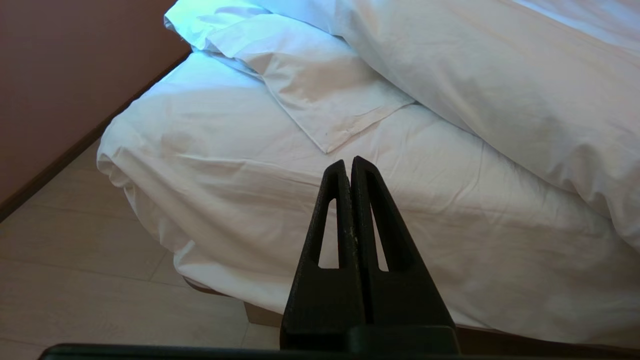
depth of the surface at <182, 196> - 463mm
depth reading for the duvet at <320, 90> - 496mm
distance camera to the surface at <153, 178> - 463mm
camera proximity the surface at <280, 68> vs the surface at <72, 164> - The surface at <280, 68>
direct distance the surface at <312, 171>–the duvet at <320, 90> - 141mm
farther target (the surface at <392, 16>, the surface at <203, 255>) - The surface at <203, 255>
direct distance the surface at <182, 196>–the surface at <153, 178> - 49mm
